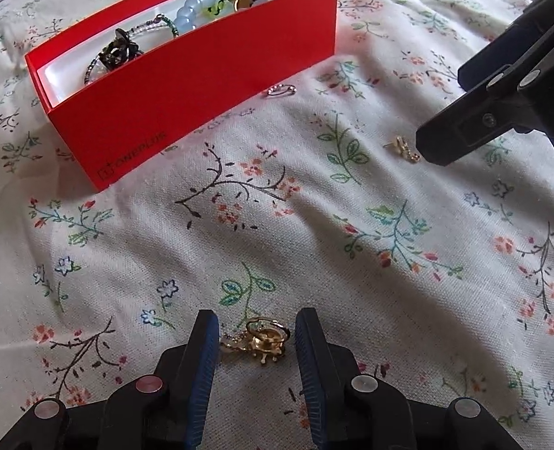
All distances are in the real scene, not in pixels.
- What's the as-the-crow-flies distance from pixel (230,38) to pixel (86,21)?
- About 4.2 inches.
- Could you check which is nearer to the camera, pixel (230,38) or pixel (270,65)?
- Pixel (230,38).
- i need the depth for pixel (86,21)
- About 6.5 inches.
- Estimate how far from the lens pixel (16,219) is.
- About 5.7 inches.
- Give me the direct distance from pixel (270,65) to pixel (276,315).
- About 5.5 inches.
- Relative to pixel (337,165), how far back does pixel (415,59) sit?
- About 1.3 inches.
